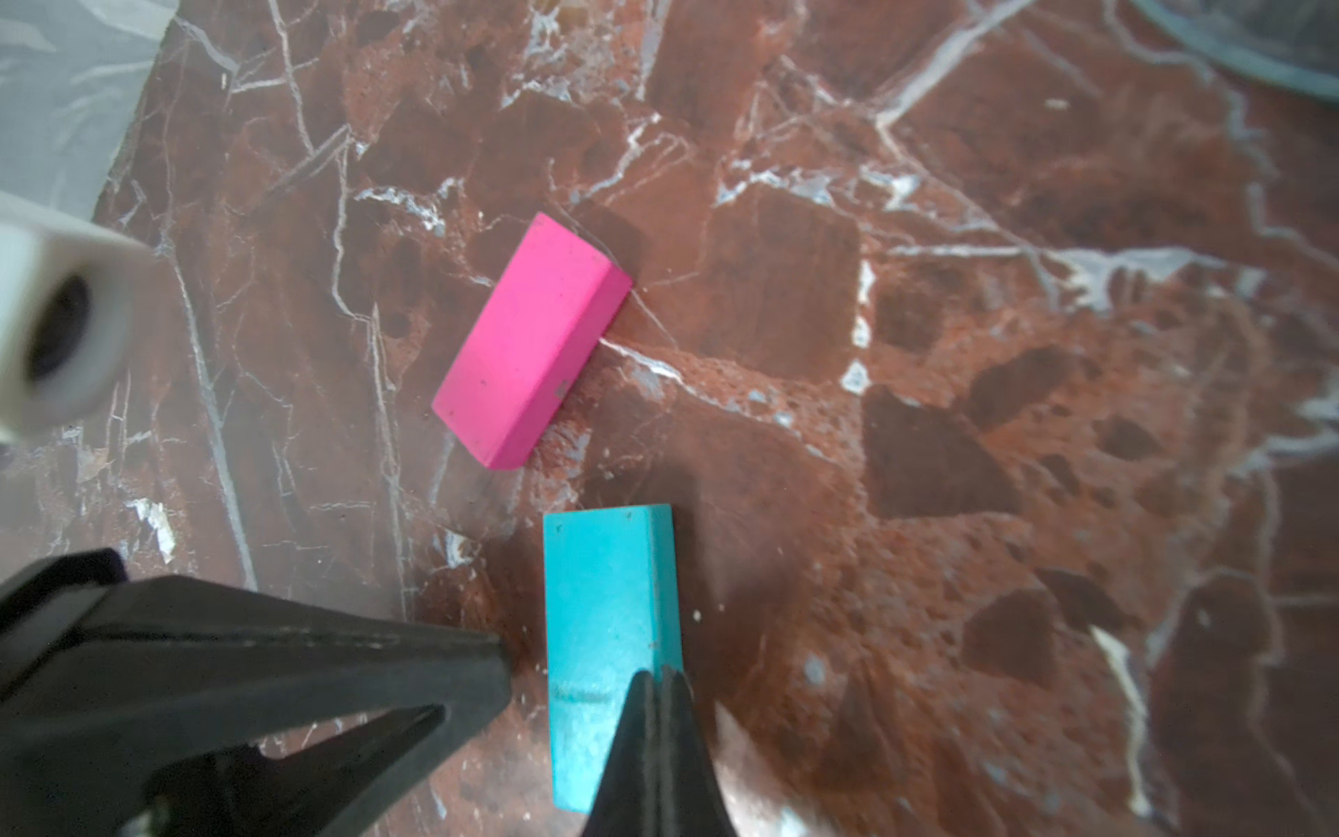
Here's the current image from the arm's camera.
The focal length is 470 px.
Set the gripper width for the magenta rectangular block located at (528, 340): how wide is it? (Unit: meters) 0.032 m.
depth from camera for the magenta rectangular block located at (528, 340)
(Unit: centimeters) 12.3 cm.
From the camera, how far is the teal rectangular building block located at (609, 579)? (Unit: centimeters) 10.5 cm.
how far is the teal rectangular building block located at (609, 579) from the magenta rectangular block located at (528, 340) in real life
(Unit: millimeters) 60 mm.
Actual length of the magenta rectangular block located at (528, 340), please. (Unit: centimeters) 6.0 cm.
